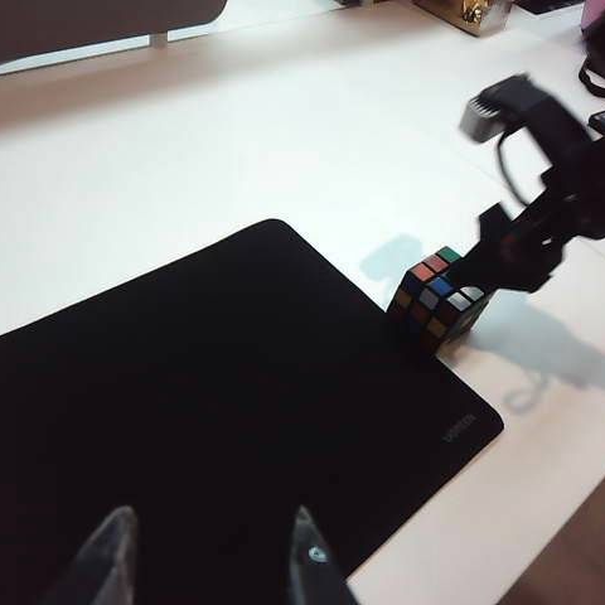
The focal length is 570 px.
**how far sideways is the cube at (432, 311) from the tool tip
(Unit: metres)**
0.140 to the right

**how far forward along the gripper's axis is the cube at (432, 311) relative to the finger tips
(Unit: metres) Leave out the unit.**
0.344

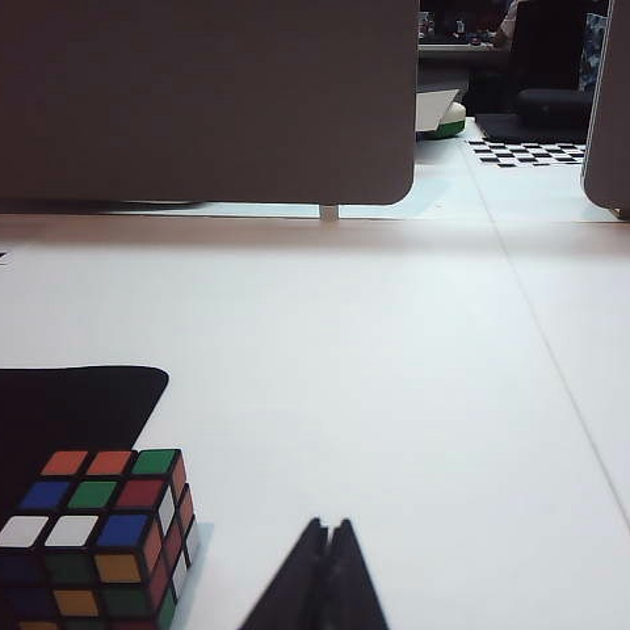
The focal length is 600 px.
**how far sideways is the cube at (95, 550) from the tool tip
(Unit: metres)**
0.101 to the left

**how far forward along the gripper's axis is the cube at (95, 550) relative to the finger tips
(Unit: metres) Leave out the unit.**
0.078

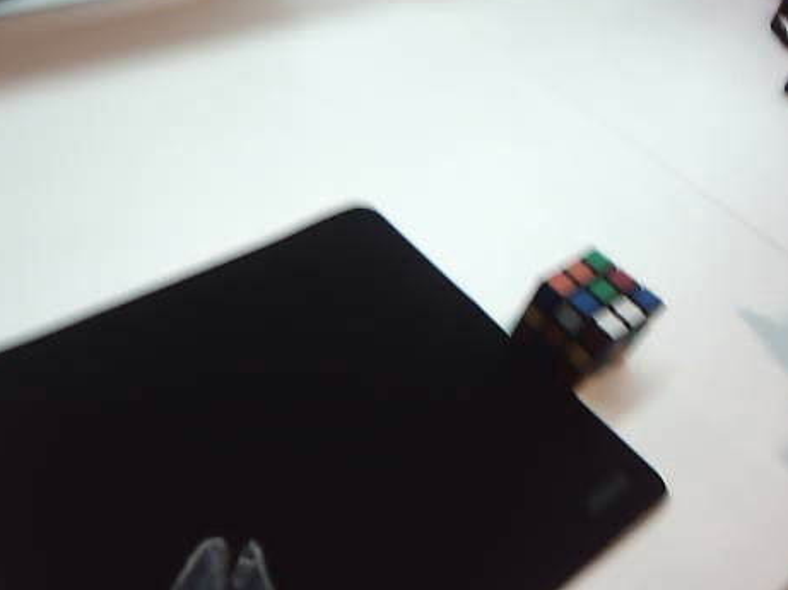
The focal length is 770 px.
**how far sideways is the cube at (587, 313) from the tool tip
(Unit: metres)**
0.173 to the right

**how far forward along the gripper's axis is the cube at (587, 313) relative to the finger tips
(Unit: metres) Leave out the unit.**
0.328

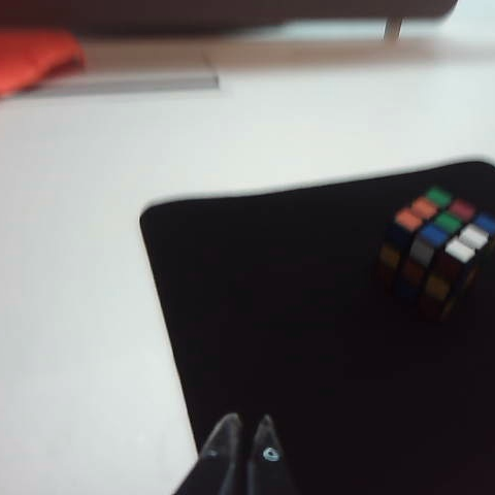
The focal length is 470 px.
**how far sideways is the cube at (440, 241) from the tool tip
(Unit: metres)**
0.100 to the right

**how far forward along the gripper's axis is the cube at (440, 241) relative to the finger tips
(Unit: metres) Leave out the unit.**
0.199

